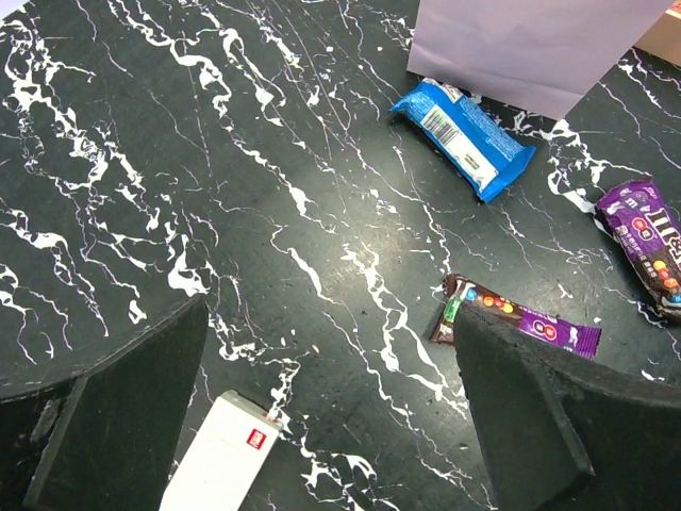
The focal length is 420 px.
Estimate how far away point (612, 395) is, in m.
0.067
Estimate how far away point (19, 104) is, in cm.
41.2
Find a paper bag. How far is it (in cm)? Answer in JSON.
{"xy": [533, 55], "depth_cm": 31.7}
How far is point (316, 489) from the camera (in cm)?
33.7
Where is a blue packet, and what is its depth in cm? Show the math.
Location: (487, 157)
Edges: (418, 86), (514, 179)
Span in the image = sqrt((514 - 418)^2 + (179 - 86)^2) = 134 px
Real span: about 11.5 cm
Distance = focal length * real span / span in the image = 420 * 11.5 / 134 = 36.0 cm
